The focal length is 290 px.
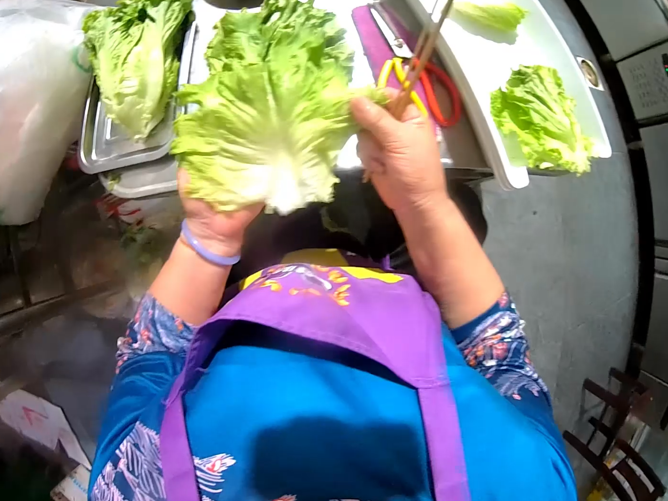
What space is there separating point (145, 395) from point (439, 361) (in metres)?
0.246

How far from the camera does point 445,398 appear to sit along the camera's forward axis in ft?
0.577

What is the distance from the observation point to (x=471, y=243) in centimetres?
27.0

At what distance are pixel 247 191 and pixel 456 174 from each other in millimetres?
337

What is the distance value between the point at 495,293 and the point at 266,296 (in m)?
0.237

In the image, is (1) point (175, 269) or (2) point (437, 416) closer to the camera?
(2) point (437, 416)

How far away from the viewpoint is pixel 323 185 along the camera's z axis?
0.865 ft

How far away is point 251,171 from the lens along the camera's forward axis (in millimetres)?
257

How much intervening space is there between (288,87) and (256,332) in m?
0.207

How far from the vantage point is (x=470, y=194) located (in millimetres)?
453

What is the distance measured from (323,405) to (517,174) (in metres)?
0.302

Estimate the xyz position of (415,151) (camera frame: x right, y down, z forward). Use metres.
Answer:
(0.067, -0.081, 0.226)

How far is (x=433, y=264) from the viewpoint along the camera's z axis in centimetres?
27.7

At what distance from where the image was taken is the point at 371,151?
0.851 ft

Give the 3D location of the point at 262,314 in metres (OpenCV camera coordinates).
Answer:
(-0.045, 0.041, 0.180)

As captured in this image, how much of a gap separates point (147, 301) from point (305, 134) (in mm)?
239

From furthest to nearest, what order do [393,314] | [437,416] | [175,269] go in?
[175,269], [393,314], [437,416]

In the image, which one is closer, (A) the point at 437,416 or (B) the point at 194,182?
(A) the point at 437,416

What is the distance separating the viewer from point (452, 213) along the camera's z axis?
10.09 inches

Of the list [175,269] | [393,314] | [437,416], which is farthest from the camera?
[175,269]

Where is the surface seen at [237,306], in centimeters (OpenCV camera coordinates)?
(-6.3, 3.7, 18.4)

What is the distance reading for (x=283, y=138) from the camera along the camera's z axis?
245mm
